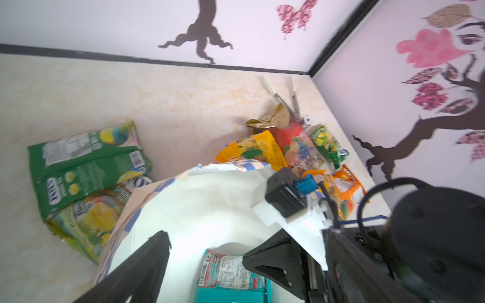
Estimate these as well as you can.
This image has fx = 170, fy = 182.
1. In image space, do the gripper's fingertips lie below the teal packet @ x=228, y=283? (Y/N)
N
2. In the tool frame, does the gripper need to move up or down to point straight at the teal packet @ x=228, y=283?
down
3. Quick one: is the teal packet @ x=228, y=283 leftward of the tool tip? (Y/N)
Y
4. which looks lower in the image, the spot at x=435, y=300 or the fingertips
the spot at x=435, y=300
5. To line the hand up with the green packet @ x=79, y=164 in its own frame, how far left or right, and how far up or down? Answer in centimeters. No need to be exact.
left 30 / down 8
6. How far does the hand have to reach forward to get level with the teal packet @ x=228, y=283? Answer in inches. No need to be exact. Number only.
4
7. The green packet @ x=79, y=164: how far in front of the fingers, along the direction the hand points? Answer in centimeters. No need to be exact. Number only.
20
